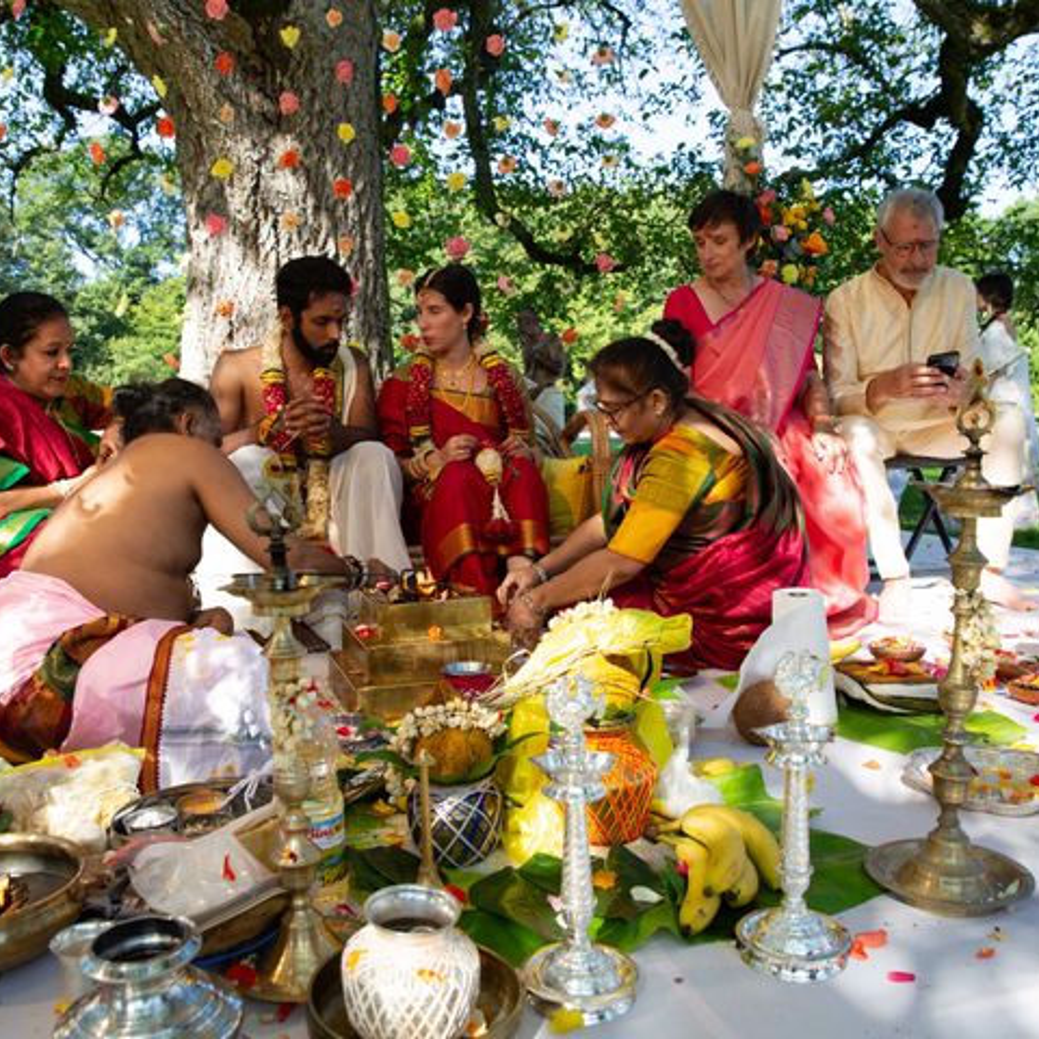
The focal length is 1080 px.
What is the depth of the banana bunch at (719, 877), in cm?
204.1
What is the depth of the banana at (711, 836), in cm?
213.7
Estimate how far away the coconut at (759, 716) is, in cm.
296.4
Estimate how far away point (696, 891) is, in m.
2.01
